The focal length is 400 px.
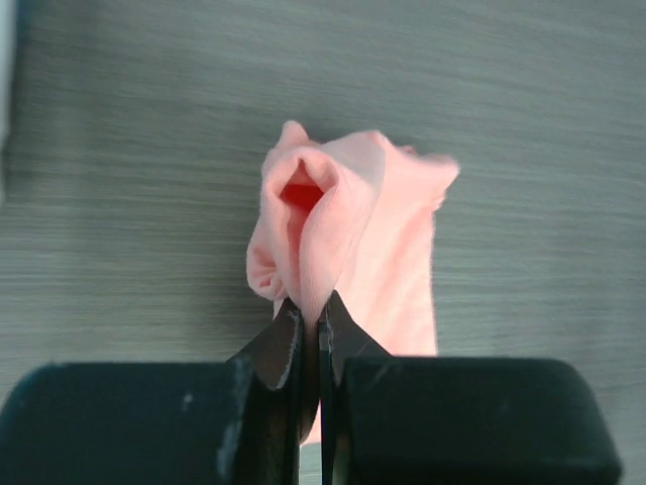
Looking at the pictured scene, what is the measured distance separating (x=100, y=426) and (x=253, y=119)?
27.3 centimetres

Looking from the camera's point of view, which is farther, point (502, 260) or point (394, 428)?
point (502, 260)

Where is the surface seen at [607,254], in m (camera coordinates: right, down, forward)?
(0.287, 0.009, 0.397)

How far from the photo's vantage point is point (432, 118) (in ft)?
1.055

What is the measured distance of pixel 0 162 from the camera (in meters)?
0.242

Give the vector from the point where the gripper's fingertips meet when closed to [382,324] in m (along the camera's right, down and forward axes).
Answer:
(0.045, 0.039, 0.133)

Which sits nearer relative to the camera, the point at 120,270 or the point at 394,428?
the point at 394,428

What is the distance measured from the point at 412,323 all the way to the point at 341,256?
0.189 meters

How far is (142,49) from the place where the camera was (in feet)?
0.840

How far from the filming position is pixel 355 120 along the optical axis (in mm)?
303

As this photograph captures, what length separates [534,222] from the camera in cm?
36.5

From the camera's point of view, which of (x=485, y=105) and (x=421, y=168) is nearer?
(x=421, y=168)

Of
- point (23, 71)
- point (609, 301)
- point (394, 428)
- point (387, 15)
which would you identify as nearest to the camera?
point (394, 428)

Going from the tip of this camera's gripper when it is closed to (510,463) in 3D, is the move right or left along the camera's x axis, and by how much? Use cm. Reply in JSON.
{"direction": "right", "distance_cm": 1.7}

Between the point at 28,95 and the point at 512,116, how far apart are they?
1.187ft

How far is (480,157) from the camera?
0.339 m

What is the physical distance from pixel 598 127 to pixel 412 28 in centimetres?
21.1

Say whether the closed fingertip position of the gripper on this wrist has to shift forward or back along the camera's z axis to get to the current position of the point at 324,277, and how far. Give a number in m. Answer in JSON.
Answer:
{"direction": "back", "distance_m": 0.027}

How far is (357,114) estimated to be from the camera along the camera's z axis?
30.3 cm

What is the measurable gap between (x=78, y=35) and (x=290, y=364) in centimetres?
27.1

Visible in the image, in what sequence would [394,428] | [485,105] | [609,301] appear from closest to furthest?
[394,428] → [485,105] → [609,301]

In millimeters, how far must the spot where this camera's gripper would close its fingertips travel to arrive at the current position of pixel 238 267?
155

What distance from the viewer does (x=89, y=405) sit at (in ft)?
0.102

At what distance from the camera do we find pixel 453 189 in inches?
13.21

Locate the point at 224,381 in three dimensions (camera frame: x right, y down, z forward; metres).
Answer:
(-0.008, 0.011, 0.033)

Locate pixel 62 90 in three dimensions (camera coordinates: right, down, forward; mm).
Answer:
(-165, -97, 246)

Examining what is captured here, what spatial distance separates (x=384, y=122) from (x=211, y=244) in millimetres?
161
